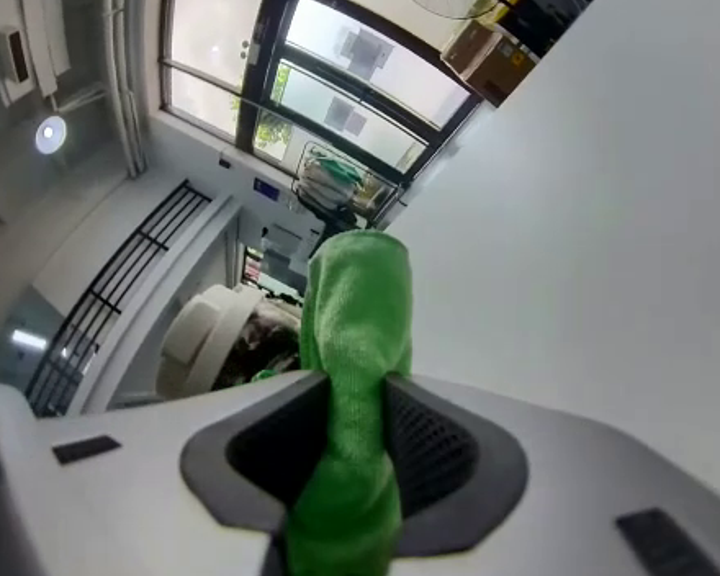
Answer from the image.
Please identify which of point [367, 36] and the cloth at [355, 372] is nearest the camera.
The cloth at [355, 372].
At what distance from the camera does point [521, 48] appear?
Approx. 107.0cm.
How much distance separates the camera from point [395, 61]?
Approx. 198.0cm.
